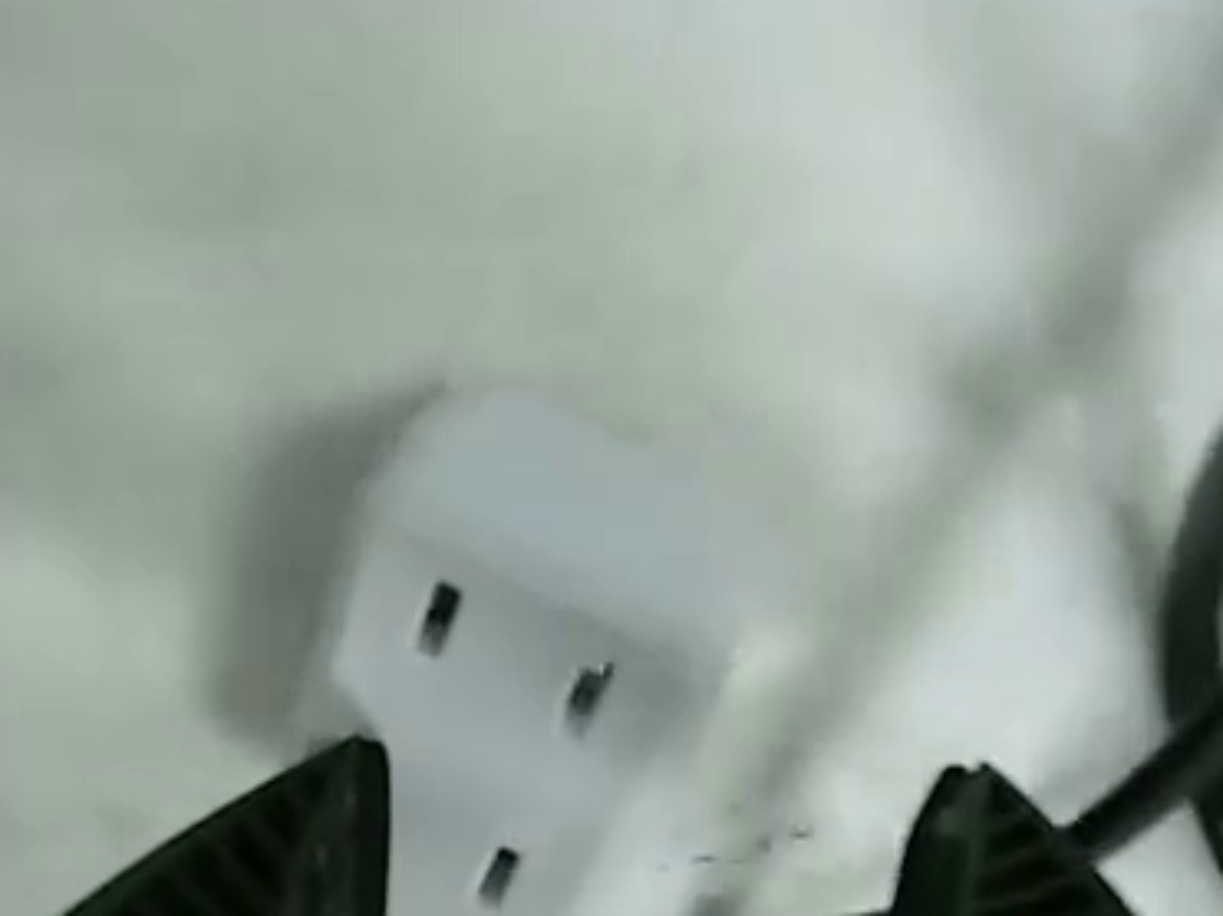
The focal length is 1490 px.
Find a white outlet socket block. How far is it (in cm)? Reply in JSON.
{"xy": [558, 627], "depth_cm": 13.1}
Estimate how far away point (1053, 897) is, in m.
0.105
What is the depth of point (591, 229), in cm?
10.7
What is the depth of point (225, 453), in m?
0.122
